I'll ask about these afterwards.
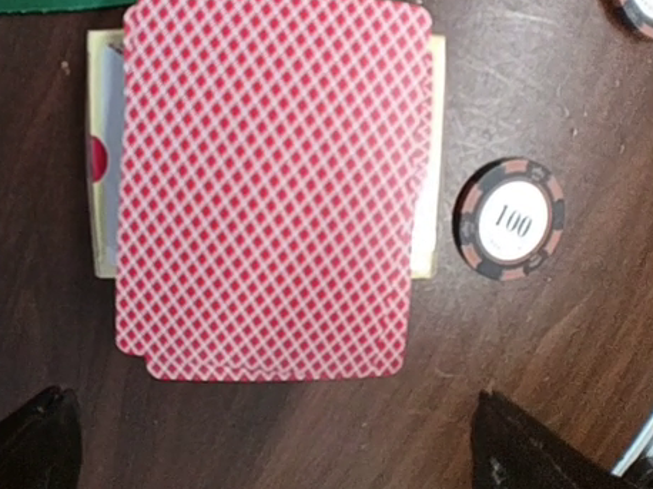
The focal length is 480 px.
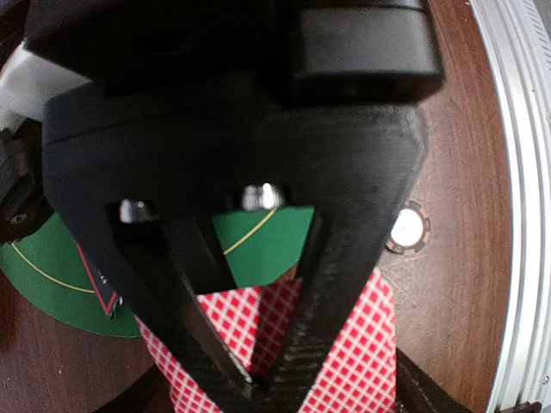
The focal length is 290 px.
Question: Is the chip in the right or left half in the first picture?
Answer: Right.

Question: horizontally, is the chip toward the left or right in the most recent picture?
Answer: Right.

